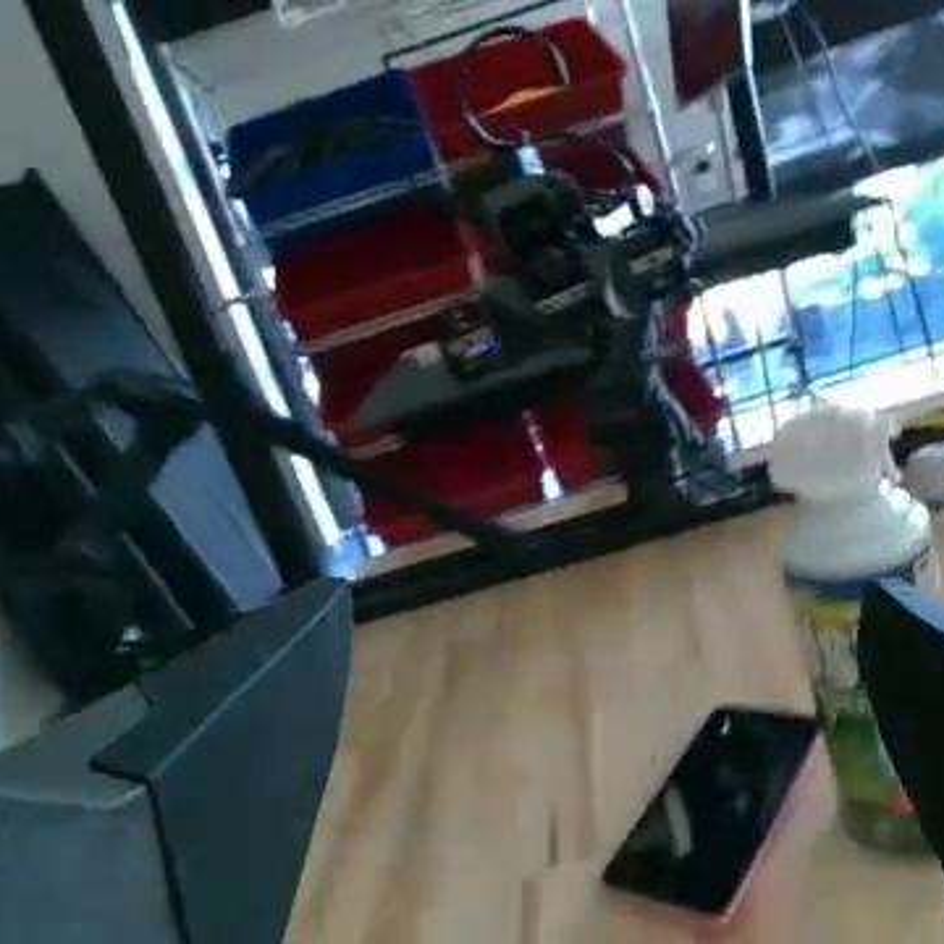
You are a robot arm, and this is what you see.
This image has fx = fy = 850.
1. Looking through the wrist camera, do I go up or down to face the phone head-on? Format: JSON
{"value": "down"}
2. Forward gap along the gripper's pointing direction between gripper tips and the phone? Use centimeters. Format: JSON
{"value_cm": 23.4}
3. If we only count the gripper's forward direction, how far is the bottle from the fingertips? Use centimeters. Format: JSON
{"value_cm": 22.0}
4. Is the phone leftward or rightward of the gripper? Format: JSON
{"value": "right"}
